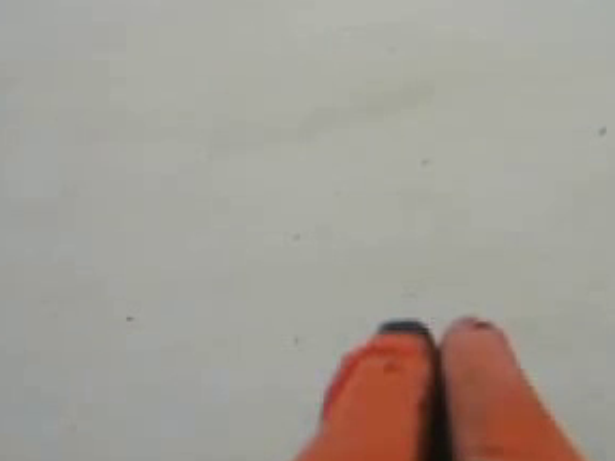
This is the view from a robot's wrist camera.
From the viewpoint of this photo, the surface at [547, 155] is 18.2in away.
The actual distance between the surface at [367, 399] and the surface at [54, 112] is close to 18.3in.
The actual distance between the surface at [292, 134] and the surface at [547, 155] is close to 4.8in.
The distance from the camera to the surface at [243, 95] comes out to 20.9in.
The camera's distance to the surface at [39, 26] is greater than its distance to the surface at [367, 399] by 20.5in.
